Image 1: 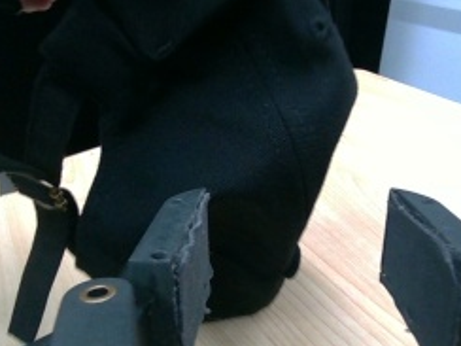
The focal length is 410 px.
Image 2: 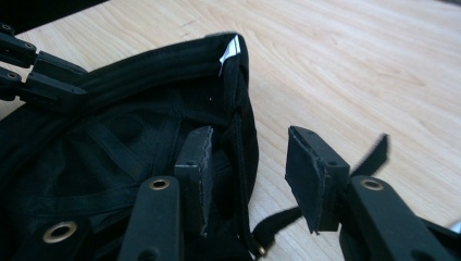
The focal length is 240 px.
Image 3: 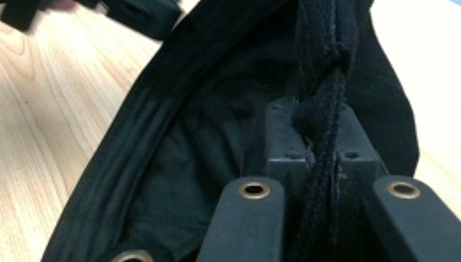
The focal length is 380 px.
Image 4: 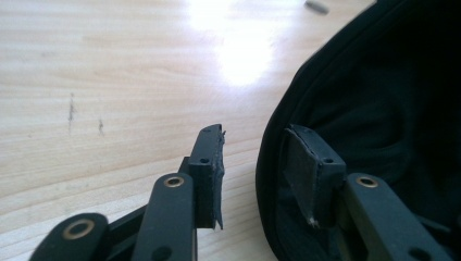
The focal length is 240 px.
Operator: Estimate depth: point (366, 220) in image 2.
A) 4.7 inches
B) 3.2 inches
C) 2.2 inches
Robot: C
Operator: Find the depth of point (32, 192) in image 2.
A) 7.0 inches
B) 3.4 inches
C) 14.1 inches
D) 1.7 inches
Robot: A
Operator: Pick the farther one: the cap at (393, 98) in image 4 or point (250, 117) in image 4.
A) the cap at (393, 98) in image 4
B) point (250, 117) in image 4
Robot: B
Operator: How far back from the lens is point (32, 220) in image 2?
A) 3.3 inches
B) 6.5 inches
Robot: B
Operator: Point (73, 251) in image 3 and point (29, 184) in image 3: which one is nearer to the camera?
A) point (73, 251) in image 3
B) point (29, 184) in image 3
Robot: A
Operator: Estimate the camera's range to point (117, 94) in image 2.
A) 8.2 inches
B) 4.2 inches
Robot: A
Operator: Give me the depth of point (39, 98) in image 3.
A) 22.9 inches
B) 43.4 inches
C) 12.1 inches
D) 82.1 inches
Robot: C
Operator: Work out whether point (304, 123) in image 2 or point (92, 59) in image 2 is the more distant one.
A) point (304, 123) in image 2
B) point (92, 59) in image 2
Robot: B
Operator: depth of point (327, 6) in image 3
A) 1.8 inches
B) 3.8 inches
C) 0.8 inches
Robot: B
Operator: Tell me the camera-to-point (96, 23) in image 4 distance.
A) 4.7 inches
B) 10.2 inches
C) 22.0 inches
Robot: B
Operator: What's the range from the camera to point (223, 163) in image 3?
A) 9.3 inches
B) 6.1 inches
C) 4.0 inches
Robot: A
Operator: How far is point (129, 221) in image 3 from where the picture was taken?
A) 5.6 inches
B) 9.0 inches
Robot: B
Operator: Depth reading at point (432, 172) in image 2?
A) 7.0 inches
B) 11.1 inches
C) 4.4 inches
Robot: A
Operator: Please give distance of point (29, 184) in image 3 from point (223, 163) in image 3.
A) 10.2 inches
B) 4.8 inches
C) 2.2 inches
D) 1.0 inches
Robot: B
